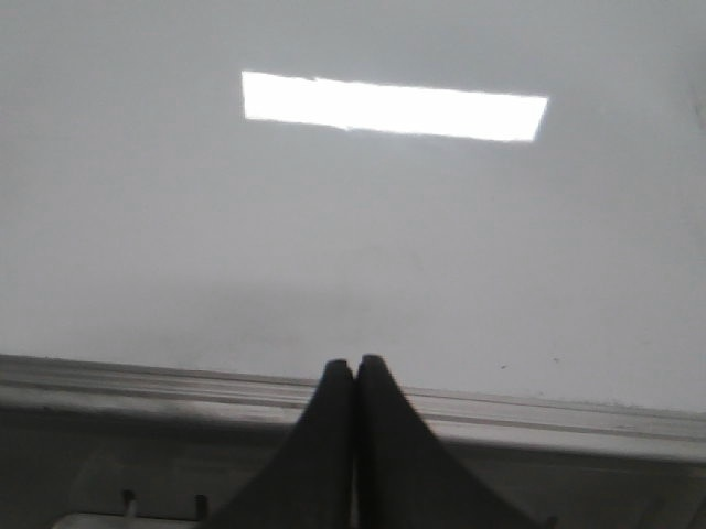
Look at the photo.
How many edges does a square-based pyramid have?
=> Eight edges
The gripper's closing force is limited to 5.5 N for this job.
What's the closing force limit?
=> 5.5 N
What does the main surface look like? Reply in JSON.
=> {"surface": "smooth, pale grey-white", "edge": "metallic-looking strip"}
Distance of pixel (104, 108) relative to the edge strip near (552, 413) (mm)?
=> They're about 223 mm apart.
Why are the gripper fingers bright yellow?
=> They aren't yellow; the gripper fingers are dark, close to black.
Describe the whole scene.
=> A plain, pale grey-white surface fills most of the view, with a bright white patch near the top. A metallic-looking strip runs along its lower edge, with a darker area below. Two dark gripper fingers point up from the bottom centre.
